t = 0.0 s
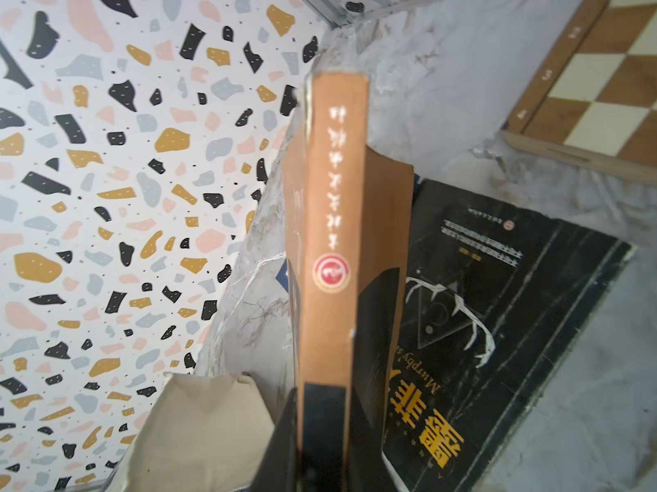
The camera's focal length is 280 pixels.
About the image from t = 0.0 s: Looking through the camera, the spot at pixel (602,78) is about 16.3 centimeters away.
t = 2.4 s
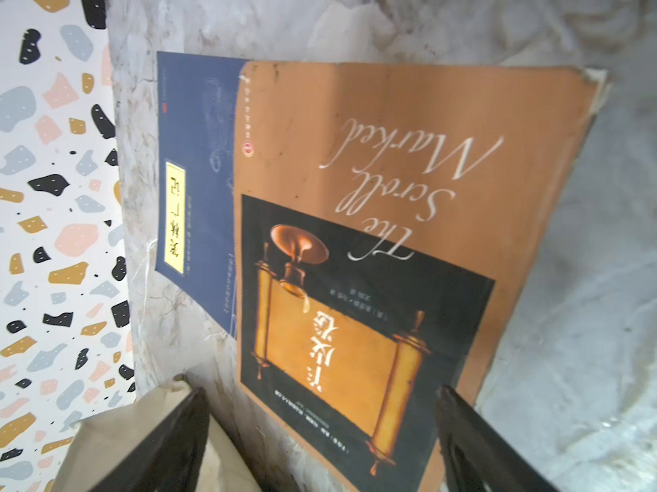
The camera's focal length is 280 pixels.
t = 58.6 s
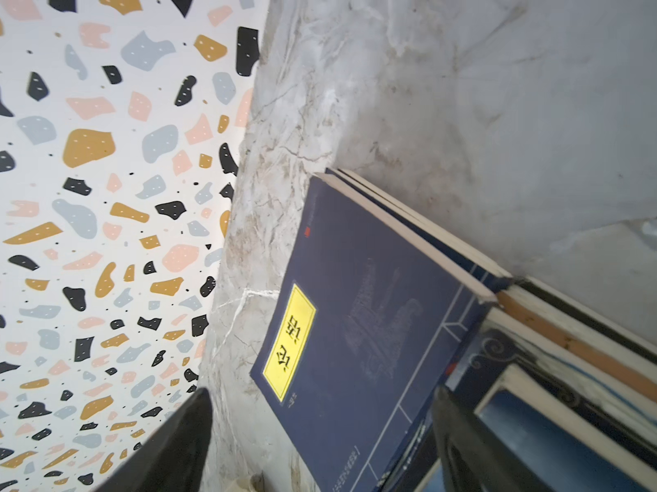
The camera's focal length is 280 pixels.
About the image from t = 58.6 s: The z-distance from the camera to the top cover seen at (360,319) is 15.8 centimeters.
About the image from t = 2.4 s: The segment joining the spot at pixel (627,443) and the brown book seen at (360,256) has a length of 12.0 centimeters.
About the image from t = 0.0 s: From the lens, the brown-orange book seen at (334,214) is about 5.9 centimeters away.
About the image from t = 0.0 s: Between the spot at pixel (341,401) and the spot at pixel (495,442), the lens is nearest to the spot at pixel (341,401).
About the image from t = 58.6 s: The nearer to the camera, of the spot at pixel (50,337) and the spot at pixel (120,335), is the spot at pixel (50,337).
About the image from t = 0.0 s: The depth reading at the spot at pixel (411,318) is 23.7 centimeters.
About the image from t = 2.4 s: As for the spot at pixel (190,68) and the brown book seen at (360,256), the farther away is the spot at pixel (190,68).
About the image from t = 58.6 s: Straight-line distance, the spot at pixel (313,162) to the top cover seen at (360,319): 17.3 centimeters.
